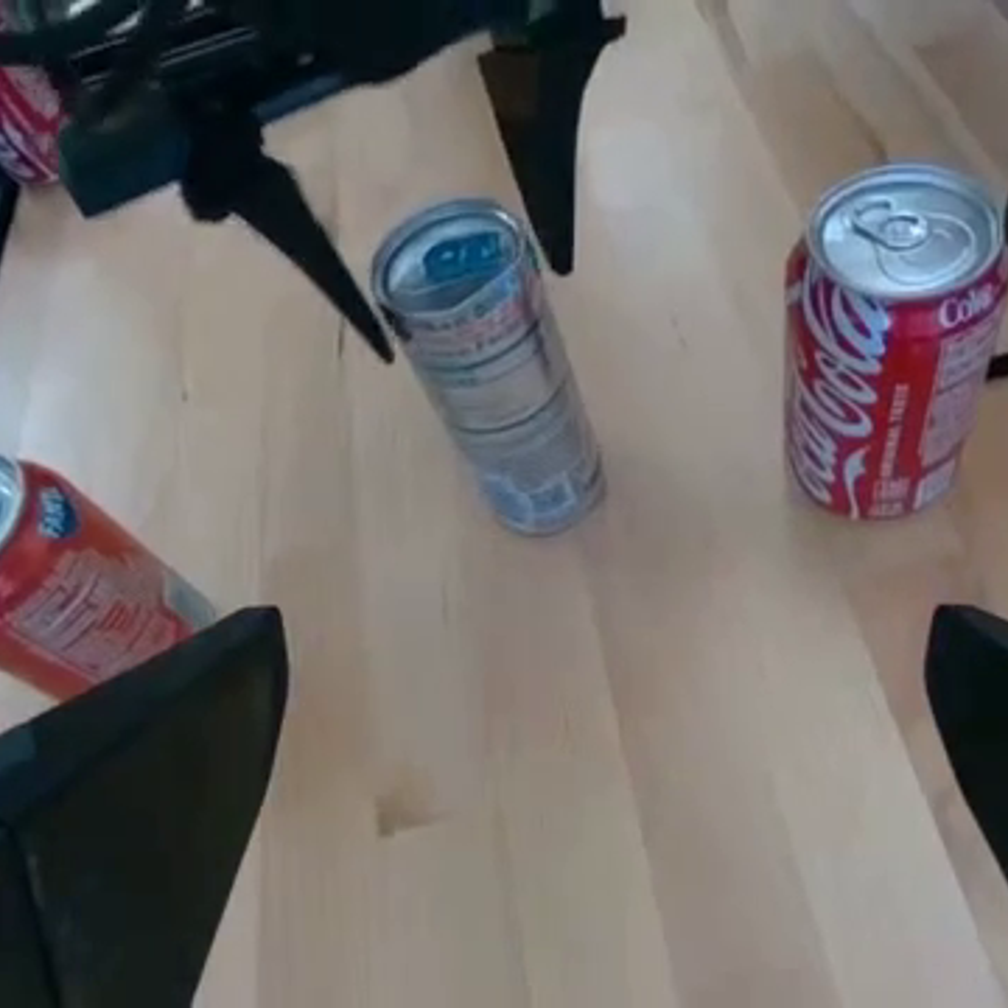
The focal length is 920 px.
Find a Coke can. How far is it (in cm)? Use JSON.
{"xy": [903, 345], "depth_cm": 26.1}
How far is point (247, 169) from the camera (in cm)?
23.8
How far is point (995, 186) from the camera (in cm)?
42.6
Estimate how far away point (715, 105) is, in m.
0.503
